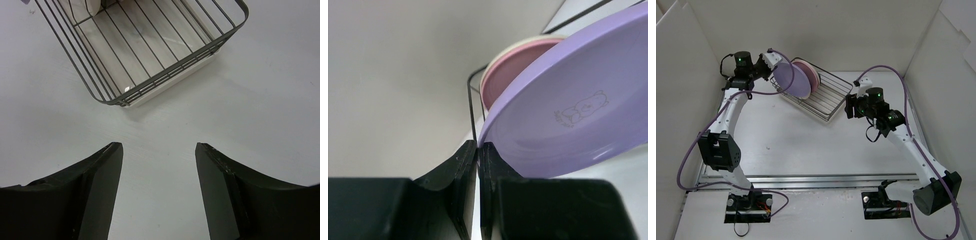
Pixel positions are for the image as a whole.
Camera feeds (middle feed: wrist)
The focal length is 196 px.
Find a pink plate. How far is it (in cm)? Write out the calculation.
Position in the image: (510, 70)
Opposite edges: (480, 94), (542, 35)
Size in the image = √((542 − 480)² + (94 − 35)²) = 86 px
True size ≈ 13.3 cm
Depth = focal length × true size ÷ size in the image = 196 × 13.3 ÷ 86 = 30.3 cm
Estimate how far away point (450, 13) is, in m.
0.380
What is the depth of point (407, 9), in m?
0.332
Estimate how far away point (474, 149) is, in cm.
12.6
